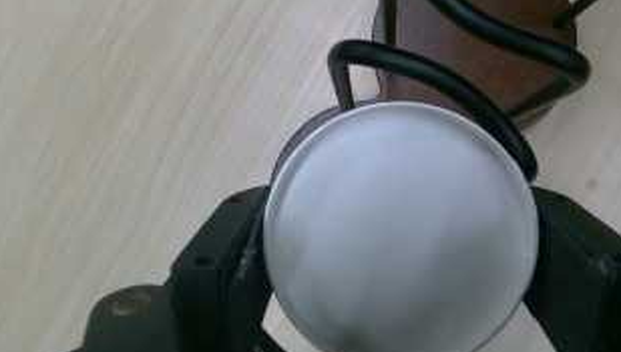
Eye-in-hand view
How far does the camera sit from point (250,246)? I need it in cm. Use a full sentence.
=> The range from the camera to point (250,246) is 8.5 centimeters.
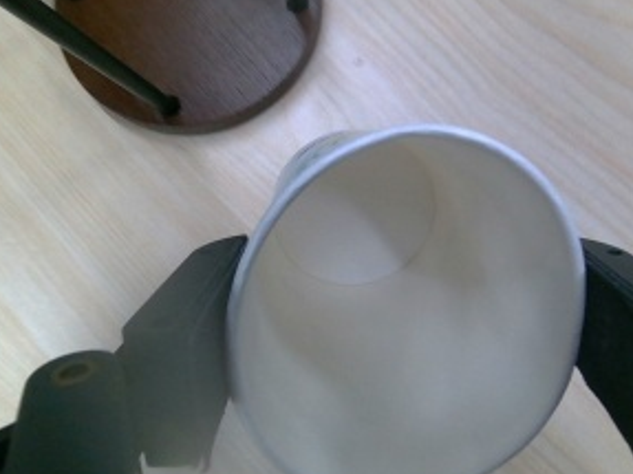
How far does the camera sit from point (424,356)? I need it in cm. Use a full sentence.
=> The range from the camera to point (424,356) is 11.4 centimeters.
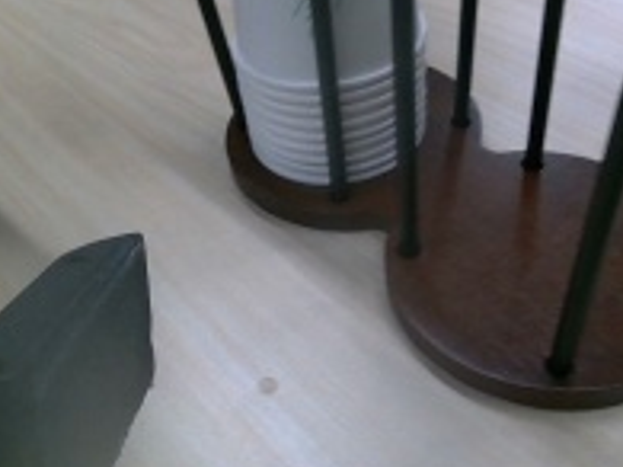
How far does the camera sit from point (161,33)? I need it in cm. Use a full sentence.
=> The range from the camera to point (161,33) is 39.0 centimeters.
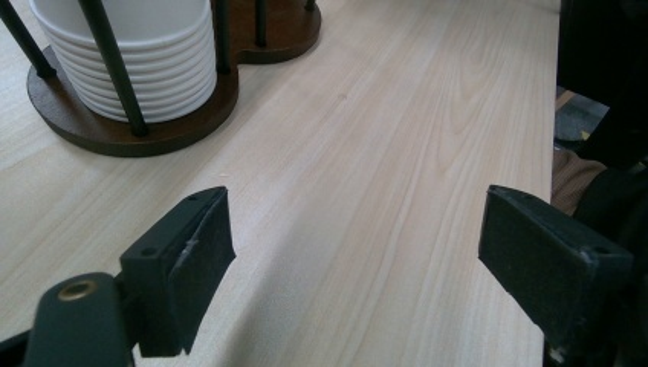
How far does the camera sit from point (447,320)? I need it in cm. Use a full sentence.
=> The range from the camera to point (447,320) is 15.5 centimeters.
